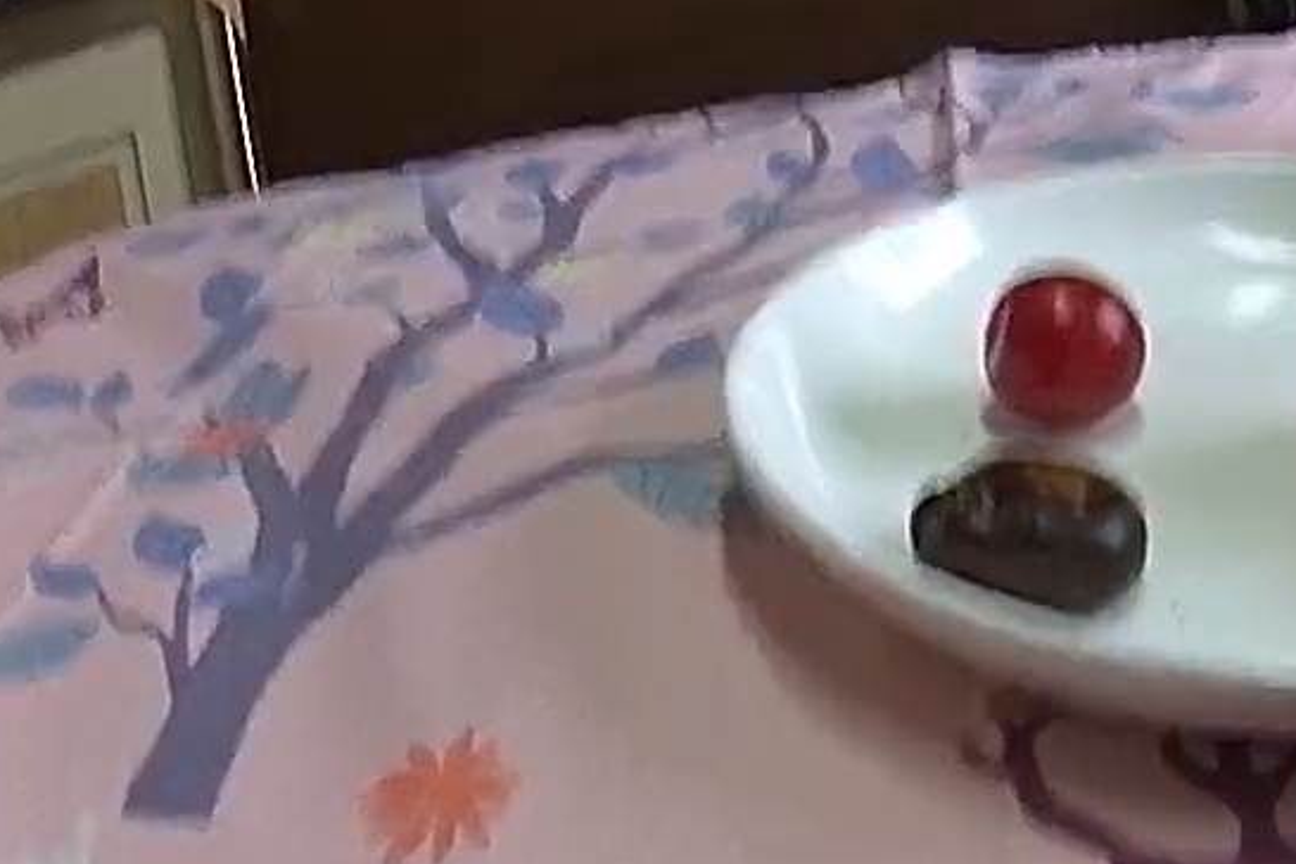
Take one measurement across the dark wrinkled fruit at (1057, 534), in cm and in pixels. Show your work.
Actual span ≈ 4.5 cm
Endpoints: (920, 500), (1144, 556)
Apparent span = sqrt((1144 - 920)^2 + (556 - 500)^2) = 231 px
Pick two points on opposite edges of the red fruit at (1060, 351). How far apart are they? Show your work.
Actual span ≈ 3.8 cm
Endpoints: (986, 351), (1145, 351)
Apparent span = 1145 - 986 = 159 px
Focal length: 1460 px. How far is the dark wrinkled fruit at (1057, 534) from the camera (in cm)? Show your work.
Depth = focal length * actual span / apparent span = 1460 * 4.5 / 231 = 28.4 cm
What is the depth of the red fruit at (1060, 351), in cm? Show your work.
Depth = focal length * actual span / apparent span = 1460 * 3.8 / 159 = 34.9 cm
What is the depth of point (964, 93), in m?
0.60
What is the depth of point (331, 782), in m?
0.29
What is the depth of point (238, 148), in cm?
111.7
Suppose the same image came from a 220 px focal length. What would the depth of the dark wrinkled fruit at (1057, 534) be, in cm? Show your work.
Depth = focal length * actual span / apparent span = 220 * 4.5 / 231 = 4.3 cm
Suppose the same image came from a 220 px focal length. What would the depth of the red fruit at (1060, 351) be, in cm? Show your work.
Depth = focal length * actual span / apparent span = 220 * 3.8 / 159 = 5.3 cm
